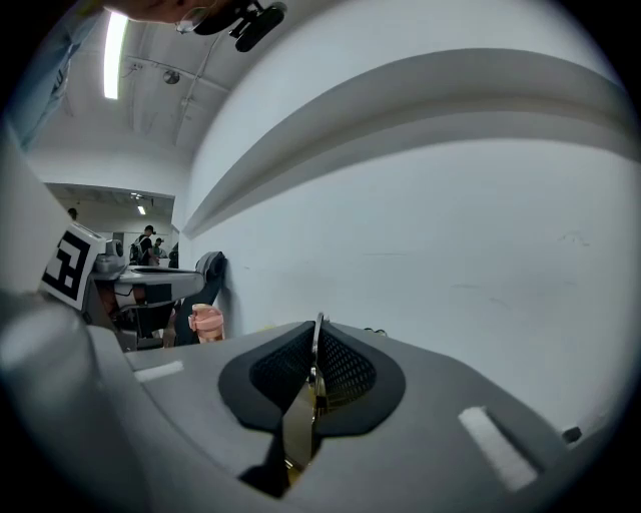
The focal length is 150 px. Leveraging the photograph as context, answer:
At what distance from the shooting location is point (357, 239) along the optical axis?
41.0 cm

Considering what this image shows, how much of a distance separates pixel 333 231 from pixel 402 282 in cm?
24.0

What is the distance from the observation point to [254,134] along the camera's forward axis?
47.3 cm

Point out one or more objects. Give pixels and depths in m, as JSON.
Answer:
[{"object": "cup", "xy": [205, 321], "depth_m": 0.329}]

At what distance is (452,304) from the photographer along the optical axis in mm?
268

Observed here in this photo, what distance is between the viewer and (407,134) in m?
0.313

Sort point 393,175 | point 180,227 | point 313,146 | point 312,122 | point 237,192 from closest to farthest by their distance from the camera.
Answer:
point 393,175
point 312,122
point 313,146
point 237,192
point 180,227

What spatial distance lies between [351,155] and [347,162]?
26 mm

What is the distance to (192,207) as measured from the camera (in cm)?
121.6

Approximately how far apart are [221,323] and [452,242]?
628 millimetres

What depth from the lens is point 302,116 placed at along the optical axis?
0.360 meters

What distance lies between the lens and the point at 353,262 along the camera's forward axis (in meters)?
0.418

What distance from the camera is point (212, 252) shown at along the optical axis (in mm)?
951

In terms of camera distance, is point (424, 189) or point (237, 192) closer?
point (424, 189)

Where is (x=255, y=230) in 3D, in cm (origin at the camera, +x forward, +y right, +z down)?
(72.3, -32.7, -11.5)

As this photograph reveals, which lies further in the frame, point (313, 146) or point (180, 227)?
point (180, 227)

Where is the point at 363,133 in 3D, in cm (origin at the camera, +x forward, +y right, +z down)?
(38.5, 13.0, -37.0)

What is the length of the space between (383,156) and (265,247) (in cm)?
57.6
